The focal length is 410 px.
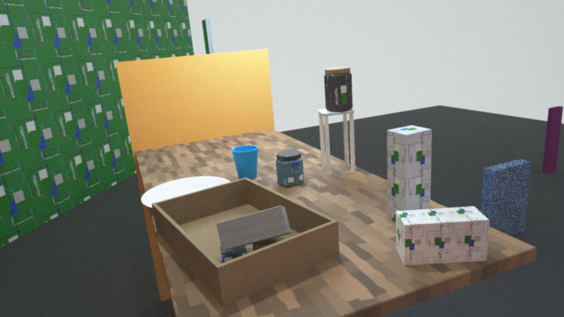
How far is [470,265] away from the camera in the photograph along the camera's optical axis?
74.5cm

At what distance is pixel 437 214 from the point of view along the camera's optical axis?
2.522 ft

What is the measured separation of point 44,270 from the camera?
2.461 m

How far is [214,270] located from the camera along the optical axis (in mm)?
680

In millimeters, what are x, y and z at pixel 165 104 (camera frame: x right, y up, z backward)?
(-529, 248, -1847)

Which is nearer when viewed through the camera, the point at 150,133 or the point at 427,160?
the point at 427,160

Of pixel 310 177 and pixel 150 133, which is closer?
pixel 310 177

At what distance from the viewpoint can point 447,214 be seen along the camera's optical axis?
0.765 metres

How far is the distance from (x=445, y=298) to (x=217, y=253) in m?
1.445

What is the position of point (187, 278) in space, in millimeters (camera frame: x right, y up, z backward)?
(-183, -231, -782)

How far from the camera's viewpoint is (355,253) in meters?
0.822

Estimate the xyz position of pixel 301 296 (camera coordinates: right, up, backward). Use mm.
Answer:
(33, -238, -697)

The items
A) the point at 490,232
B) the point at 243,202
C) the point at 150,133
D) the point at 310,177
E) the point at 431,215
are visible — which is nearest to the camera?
the point at 431,215

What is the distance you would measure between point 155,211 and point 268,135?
102.7 cm

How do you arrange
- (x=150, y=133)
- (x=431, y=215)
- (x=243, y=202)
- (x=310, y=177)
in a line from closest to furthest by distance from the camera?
(x=431, y=215)
(x=243, y=202)
(x=310, y=177)
(x=150, y=133)

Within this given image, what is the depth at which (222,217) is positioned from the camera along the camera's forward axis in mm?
1041

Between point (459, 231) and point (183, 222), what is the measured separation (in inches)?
25.14

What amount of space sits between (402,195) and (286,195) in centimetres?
36.7

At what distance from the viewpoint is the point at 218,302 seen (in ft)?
2.300

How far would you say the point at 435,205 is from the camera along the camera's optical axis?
3.323 ft

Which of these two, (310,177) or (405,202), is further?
(310,177)

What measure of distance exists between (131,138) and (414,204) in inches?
53.26

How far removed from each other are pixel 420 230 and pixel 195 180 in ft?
2.539
